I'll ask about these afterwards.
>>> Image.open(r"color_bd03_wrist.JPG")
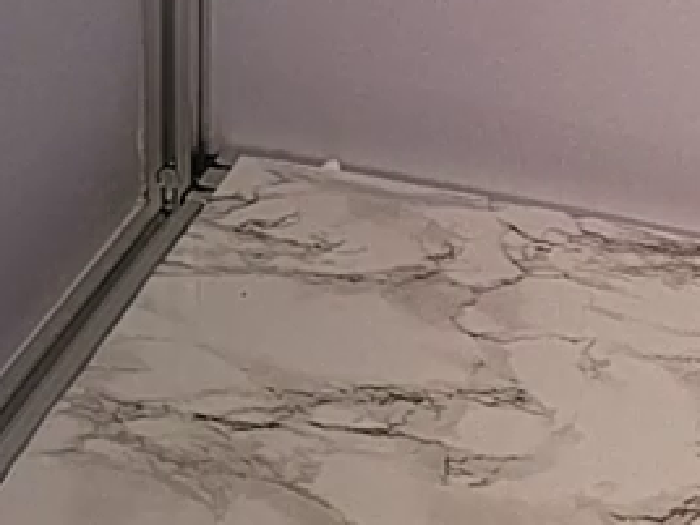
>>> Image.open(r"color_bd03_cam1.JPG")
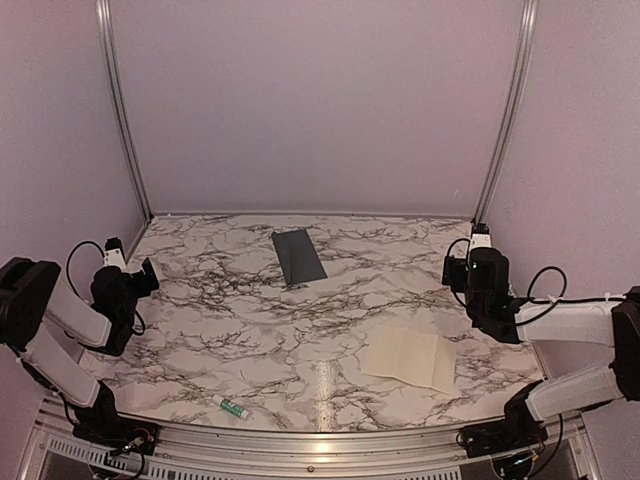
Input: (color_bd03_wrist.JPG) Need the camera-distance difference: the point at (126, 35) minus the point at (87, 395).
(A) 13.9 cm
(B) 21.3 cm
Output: A
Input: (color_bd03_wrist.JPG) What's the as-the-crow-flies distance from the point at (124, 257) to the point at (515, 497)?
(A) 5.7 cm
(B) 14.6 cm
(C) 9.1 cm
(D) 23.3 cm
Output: D
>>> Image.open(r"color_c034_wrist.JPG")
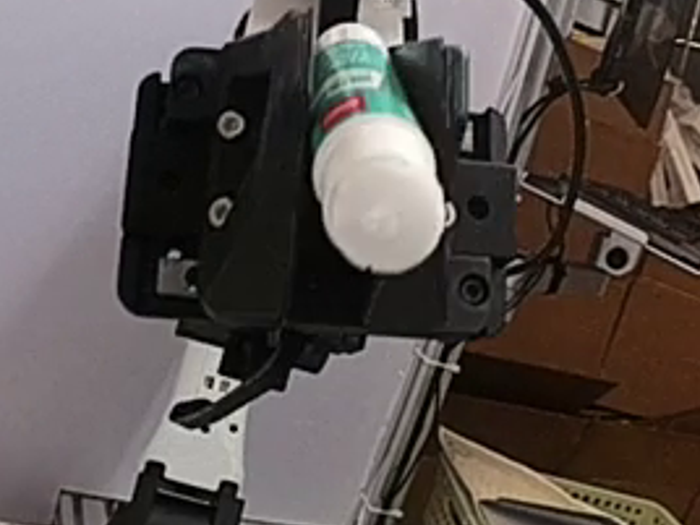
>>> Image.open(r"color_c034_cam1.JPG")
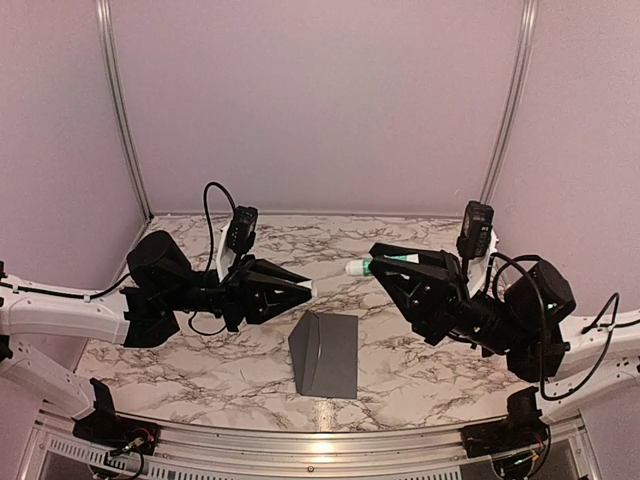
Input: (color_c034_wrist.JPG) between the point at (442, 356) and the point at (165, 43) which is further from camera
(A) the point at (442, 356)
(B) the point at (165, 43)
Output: A
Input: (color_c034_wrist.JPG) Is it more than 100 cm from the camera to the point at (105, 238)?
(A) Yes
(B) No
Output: B
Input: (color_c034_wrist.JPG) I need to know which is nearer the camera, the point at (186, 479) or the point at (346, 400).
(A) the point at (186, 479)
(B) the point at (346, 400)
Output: A
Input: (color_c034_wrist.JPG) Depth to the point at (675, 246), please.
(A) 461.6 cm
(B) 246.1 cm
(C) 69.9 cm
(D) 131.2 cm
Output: C
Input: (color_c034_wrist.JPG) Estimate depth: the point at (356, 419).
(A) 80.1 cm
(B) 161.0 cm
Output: A
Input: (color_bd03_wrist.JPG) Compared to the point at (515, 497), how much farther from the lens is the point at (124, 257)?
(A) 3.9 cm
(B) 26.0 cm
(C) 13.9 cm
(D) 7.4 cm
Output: C
